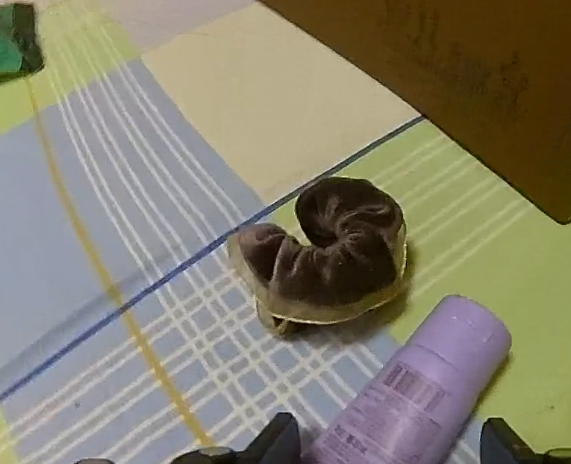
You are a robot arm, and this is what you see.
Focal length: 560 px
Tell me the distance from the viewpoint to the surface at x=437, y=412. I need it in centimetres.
14.9 centimetres
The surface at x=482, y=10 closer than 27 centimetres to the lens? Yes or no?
Yes
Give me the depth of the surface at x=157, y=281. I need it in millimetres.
228 millimetres
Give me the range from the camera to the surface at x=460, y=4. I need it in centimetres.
20.1 centimetres
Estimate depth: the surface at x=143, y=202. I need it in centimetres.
25.8 centimetres
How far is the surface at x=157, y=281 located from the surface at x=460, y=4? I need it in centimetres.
16.6 centimetres
